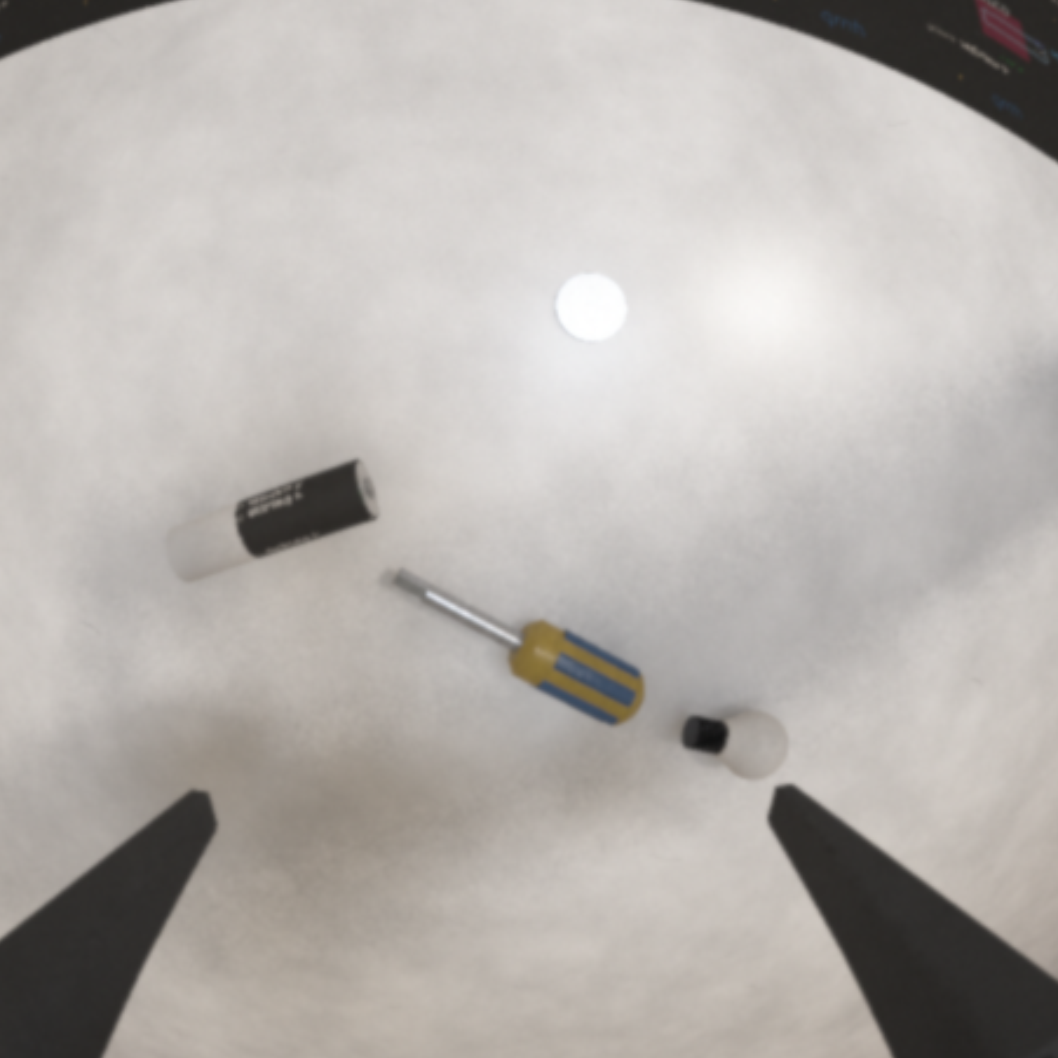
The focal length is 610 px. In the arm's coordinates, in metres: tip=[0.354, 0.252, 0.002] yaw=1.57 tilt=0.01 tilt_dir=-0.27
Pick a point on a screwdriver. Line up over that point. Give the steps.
Screwdriver: at (547, 658)
Spot straight below the gripper: (490, 639)
Offset right in the picture ≈ 0.016 m
Offset up in the picture ≈ 0.002 m
Picture right, in the arm's axes = (cos(yaw), sin(yaw)) = (cos(1.57), sin(1.57)) = (0.001, 1.000)
Picture up, in the arm's axes = (-sin(yaw), cos(yaw)) = (-1.000, 0.001)
Move = offset right × picture right + offset up × picture up = 0.016 × (0.001, 1.000) + 0.002 × (-1.000, 0.001) = (-0.002, 0.016) m
Goal = tip + move = (0.354, 0.252) + (-0.002, 0.016) = (0.352, 0.268) m
Distance to move = √((-0.002)² + 0.016²) = 0.016 m
Lined up already (within 0.02 m)? 0.016 < 0.02, so yes
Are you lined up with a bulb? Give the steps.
Bulb: at (740, 742)
Spot straight below the gripper: (490, 639)
Offset right in the picture ≈ 0.080 m
Offset up in the picture ≈ -0.031 m
Picture right, in the arm's axes = (cos(yaw), sin(yaw)) = (cos(1.57), sin(1.57)) = (0.001, 1.000)
Picture up, in the arm's axes = (-sin(yaw), cos(yaw)) = (-1.000, 0.001)
Move = offset right × picture right + offset up × picture up = 0.080 × (0.001, 1.000) + (-0.031) × (-1.000, 0.001) = (0.031, 0.080) m
Goal = tip + move = (0.354, 0.252) + (0.031, 0.080) = (0.385, 0.332) m
Distance to move = √(0.031² + 0.080²) = 0.086 m
Lined up (within 0.02 m)? 0.086 ≥ 0.02, so no
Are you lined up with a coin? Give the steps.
Coin: at (589, 306)
Spot straight below the gripper: (490, 639)
Offset right in the picture ≈ 0.029 m
Offset up in the picture ≈ 0.102 m
Picture right, in the arm's axes = (cos(yaw), sin(yaw)) = (cos(1.57), sin(1.57)) = (0.001, 1.000)
Picture up, in the arm's axes = (-sin(yaw), cos(yaw)) = (-1.000, 0.001)
Move = offset right × picture right + offset up × picture up = 0.029 × (0.001, 1.000) + 0.102 × (-1.000, 0.001) = (-0.102, 0.029) m
Goal = tip + move = (0.354, 0.252) + (-0.102, 0.029) = (0.252, 0.281) m
Distance to move = √((-0.102)² + 0.029²) = 0.106 m
Lined up (within 0.02 m)? 0.106 ≥ 0.02, so no
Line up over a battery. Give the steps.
Battery: at (273, 521)
Spot straight below the gripper: (490, 639)
Offset right in the picture ≈ -0.061 m
Offset up in the picture ≈ 0.043 m
Picture right, in the arm's axes = (cos(yaw), sin(yaw)) = (cos(1.57), sin(1.57)) = (0.001, 1.000)
Picture up, in the arm's axes = (-sin(yaw), cos(yaw)) = (-1.000, 0.001)
Move = offset right × picture right + offset up × picture up = -0.061 × (0.001, 1.000) + 0.043 × (-1.000, 0.001) = (-0.043, -0.061) m
Goal = tip + move = (0.354, 0.252) + (-0.043, -0.061) = (0.311, 0.191) m
Distance to move = √((-0.043)² + (-0.061)²) = 0.075 m
Lined up already (within 0.02 m)? 0.075 ≥ 0.02, so no
